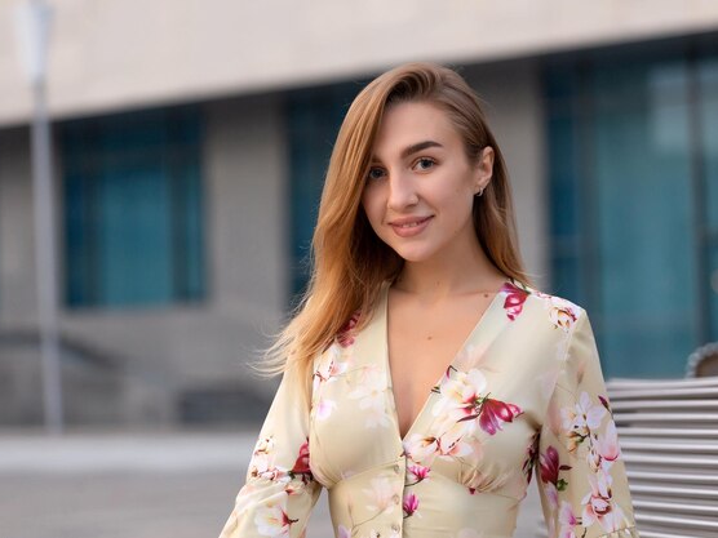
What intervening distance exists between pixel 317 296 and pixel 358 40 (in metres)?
16.8

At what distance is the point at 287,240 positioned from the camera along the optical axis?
22.1 meters

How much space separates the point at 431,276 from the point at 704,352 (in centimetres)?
215

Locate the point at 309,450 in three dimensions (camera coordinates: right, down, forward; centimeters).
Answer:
(-9, 32, 253)

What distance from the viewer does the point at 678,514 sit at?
10.1ft

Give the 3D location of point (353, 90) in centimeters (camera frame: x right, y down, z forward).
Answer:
(-8, -254, 2067)

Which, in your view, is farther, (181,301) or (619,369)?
(181,301)

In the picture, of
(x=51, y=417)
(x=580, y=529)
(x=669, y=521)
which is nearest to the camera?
(x=580, y=529)

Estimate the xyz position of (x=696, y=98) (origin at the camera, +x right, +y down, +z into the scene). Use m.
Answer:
(4.26, -2.15, 18.33)

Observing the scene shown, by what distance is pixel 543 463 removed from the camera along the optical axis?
2.48 metres

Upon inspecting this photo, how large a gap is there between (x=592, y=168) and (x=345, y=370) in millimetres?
16899

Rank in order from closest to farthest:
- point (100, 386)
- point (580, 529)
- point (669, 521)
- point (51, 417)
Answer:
point (580, 529) < point (669, 521) < point (51, 417) < point (100, 386)

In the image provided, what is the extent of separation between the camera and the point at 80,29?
21875mm

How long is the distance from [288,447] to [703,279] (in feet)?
53.9

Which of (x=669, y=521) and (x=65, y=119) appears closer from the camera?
(x=669, y=521)

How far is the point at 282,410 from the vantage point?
2.58m

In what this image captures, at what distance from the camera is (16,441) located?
16.5 m

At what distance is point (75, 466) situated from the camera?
13236 mm

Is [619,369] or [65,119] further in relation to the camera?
[65,119]

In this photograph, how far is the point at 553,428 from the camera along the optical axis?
2457 mm

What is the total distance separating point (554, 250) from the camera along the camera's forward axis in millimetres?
19391

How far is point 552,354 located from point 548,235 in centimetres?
1710

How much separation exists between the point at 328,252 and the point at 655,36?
15265 mm
